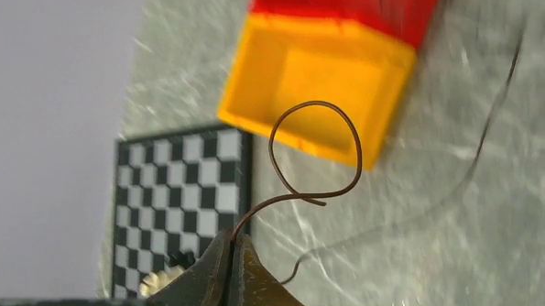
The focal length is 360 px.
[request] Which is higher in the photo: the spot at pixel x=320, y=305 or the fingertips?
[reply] the fingertips
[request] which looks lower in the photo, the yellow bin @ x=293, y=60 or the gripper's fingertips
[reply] the gripper's fingertips
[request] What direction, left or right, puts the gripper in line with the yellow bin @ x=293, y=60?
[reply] right
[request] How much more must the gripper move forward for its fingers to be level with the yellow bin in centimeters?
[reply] 33.7 cm
